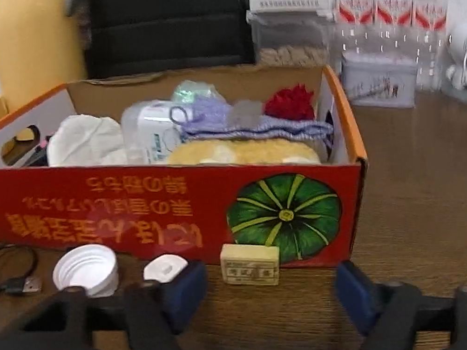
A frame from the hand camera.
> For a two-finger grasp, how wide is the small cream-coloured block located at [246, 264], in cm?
The estimated width of the small cream-coloured block located at [246, 264] is 3.1 cm.
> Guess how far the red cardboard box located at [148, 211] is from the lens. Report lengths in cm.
The camera is separated from the red cardboard box located at [148, 211] by 18.2 cm.
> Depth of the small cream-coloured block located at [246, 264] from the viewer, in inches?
The camera is separated from the small cream-coloured block located at [246, 264] by 7.2 in.
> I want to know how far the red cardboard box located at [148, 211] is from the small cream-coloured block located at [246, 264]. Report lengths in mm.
Measured in 3D, the distance from the red cardboard box located at [148, 211] to the small cream-coloured block located at [246, 264] is 61 mm.
